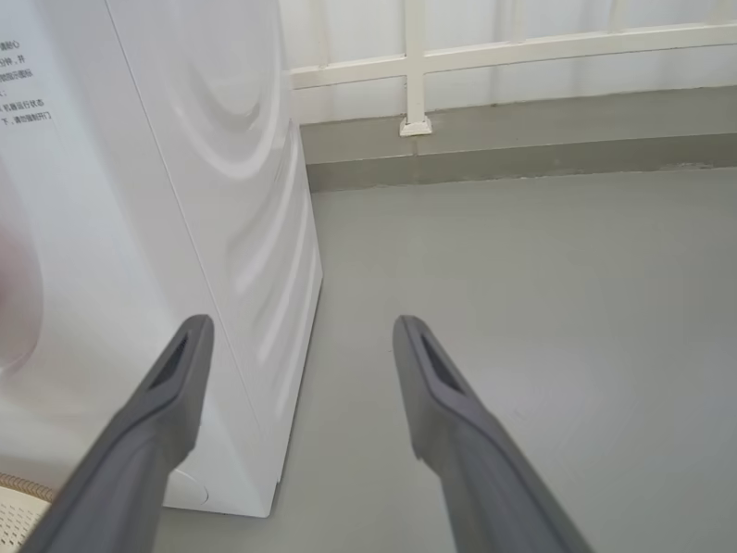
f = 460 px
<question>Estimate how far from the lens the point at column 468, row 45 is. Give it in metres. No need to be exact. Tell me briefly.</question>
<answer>Estimated at 1.11 m.</answer>
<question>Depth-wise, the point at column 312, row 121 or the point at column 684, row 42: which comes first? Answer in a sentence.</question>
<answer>The closer one is the point at column 684, row 42.</answer>
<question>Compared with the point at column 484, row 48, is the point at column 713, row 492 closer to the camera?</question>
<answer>yes</answer>
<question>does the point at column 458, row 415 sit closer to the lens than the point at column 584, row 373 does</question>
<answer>yes</answer>
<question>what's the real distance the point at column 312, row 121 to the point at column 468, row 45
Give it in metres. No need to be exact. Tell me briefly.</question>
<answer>Just about 0.43 m.</answer>
